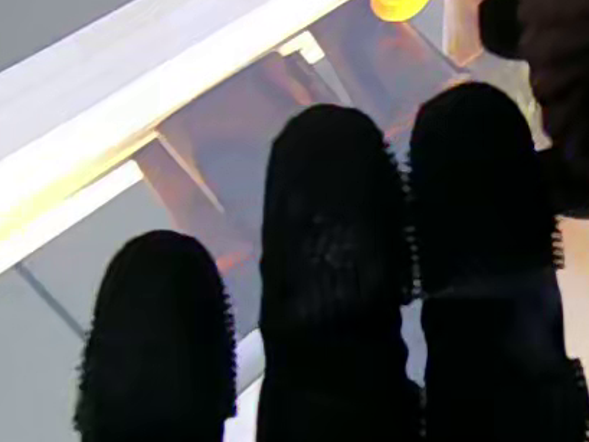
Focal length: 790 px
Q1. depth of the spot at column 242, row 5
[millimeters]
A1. 423 mm

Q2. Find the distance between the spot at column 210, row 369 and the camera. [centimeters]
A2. 10.5 cm

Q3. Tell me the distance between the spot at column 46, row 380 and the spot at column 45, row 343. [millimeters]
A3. 16 mm

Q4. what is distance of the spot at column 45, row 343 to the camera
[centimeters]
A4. 36.8 cm

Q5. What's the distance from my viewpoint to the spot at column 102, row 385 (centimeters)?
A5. 10.7 cm

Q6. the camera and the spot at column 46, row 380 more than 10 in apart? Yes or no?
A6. yes

